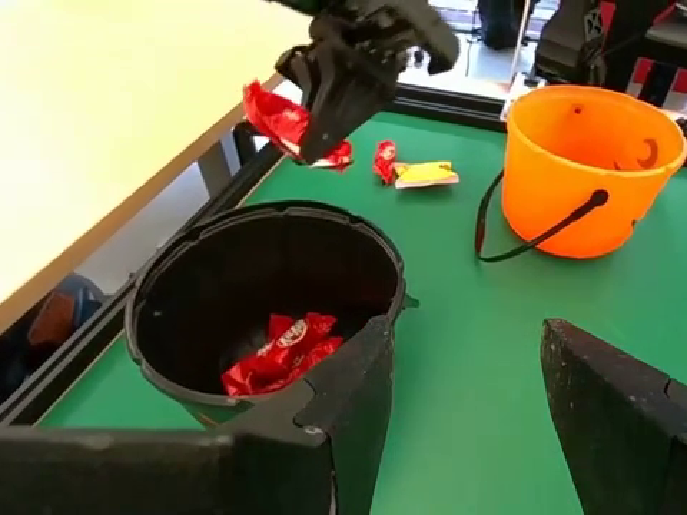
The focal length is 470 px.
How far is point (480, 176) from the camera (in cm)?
62.6
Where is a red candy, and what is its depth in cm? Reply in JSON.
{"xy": [302, 344], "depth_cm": 39.4}
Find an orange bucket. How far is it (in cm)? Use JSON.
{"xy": [596, 150], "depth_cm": 56.1}
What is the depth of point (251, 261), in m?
0.387
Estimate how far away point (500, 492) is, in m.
0.345
